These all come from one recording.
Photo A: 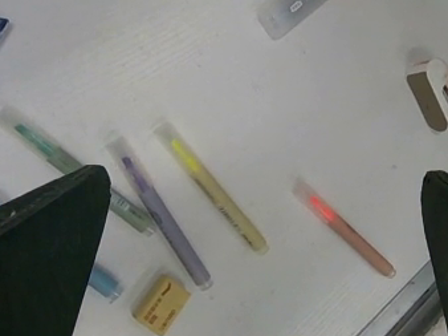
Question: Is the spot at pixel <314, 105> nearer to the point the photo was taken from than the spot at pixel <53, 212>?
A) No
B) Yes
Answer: A)

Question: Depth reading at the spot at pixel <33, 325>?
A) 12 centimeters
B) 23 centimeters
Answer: A)

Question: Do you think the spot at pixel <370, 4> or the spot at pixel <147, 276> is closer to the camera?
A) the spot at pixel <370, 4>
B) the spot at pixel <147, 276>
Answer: B)

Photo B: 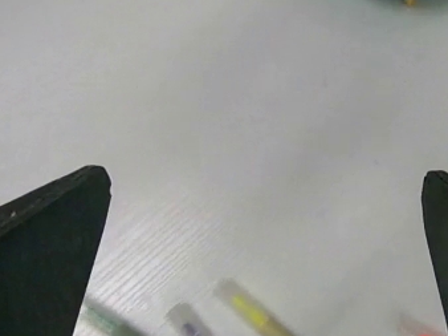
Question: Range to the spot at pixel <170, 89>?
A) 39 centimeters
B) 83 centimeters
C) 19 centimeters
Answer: A)

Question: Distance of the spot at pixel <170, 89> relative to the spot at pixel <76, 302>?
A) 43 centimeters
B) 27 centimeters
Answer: B)

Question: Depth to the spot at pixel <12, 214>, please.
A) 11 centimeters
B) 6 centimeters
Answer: A)

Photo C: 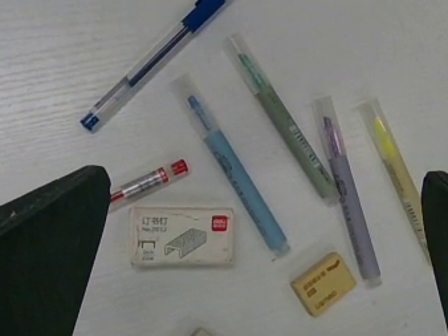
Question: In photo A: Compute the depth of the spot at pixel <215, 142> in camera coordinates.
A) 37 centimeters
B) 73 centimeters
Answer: A)

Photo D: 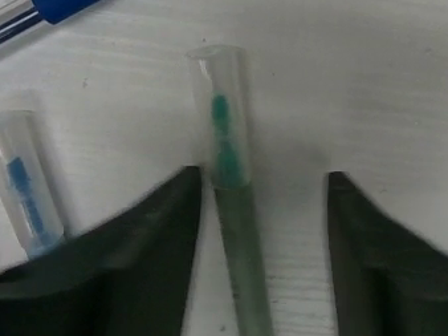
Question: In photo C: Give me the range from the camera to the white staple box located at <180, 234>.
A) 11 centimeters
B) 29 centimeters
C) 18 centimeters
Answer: B)

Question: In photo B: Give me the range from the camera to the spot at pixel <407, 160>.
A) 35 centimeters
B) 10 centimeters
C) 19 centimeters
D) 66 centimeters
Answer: A)

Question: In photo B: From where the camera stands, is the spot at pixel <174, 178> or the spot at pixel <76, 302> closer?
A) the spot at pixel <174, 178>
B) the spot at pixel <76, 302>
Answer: B)

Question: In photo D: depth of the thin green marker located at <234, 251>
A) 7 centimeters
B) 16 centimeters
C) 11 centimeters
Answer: B)

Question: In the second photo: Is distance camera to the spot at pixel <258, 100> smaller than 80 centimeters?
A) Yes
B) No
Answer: A)

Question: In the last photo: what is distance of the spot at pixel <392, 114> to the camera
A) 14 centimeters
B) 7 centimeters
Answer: A)

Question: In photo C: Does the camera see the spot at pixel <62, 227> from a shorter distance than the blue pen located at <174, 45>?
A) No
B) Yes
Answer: B)

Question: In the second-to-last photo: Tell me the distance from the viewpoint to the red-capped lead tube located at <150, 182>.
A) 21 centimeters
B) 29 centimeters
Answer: B)

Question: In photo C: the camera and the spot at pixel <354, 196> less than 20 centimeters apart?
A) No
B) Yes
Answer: A)

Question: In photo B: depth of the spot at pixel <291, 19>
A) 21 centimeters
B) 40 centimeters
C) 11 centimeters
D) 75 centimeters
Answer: B)

